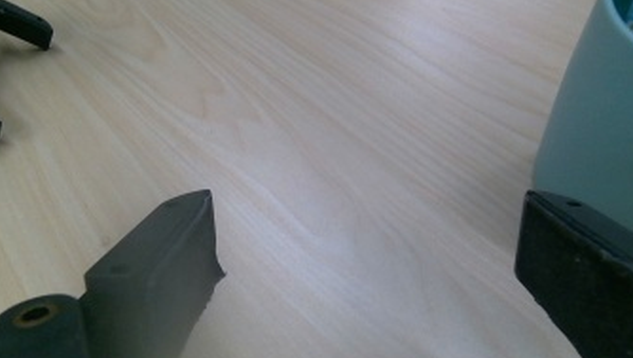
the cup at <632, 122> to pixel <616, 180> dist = 3 centimeters.
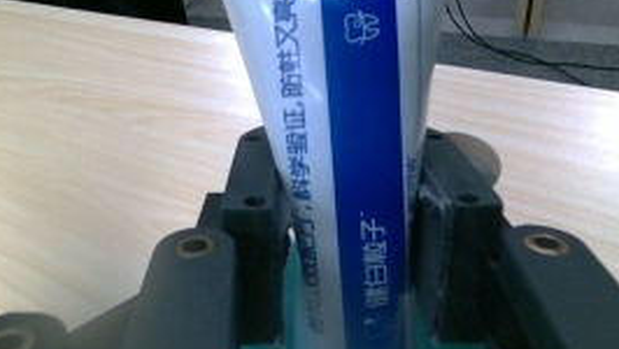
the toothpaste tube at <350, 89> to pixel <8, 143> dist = 35 centimeters.
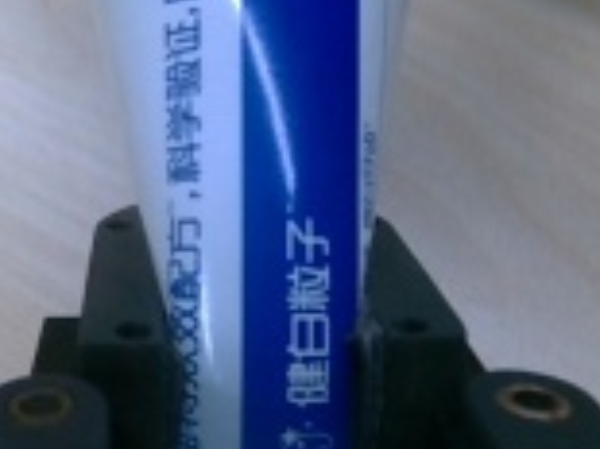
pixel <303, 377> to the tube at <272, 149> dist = 2 centimeters.
